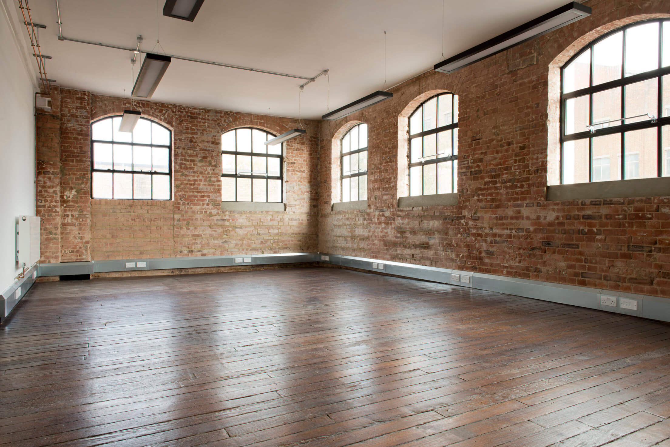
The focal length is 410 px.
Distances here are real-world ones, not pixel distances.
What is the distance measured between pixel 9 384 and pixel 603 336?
5040 mm

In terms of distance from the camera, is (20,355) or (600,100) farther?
(600,100)

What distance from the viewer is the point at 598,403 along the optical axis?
2.53 m

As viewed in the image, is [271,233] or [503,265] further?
[271,233]

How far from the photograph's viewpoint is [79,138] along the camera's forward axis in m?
8.61

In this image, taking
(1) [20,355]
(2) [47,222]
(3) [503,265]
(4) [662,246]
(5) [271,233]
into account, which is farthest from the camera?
(5) [271,233]

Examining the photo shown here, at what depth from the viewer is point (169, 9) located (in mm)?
3732

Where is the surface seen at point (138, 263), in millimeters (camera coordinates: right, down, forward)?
(-4399, 902, 9086)

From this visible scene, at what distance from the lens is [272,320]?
4703mm

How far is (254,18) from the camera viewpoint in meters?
5.62

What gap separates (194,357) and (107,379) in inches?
26.3

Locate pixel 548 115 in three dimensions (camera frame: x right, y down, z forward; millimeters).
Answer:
(3007, -1522, 5699)

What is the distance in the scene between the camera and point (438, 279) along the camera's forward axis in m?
7.39

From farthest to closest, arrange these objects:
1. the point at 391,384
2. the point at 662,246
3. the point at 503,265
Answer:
the point at 503,265, the point at 662,246, the point at 391,384

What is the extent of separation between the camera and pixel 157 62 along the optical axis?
200 inches

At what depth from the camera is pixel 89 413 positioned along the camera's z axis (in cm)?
241

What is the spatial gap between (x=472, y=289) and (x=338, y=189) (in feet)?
16.8

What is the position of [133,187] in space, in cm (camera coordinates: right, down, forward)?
(-462, -82, 929)

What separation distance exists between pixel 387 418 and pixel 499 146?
5231mm

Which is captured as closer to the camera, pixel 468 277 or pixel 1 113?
pixel 1 113

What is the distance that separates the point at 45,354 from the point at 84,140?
654 cm

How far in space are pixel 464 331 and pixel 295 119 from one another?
8386 millimetres

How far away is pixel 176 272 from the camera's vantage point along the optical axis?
9.50 metres
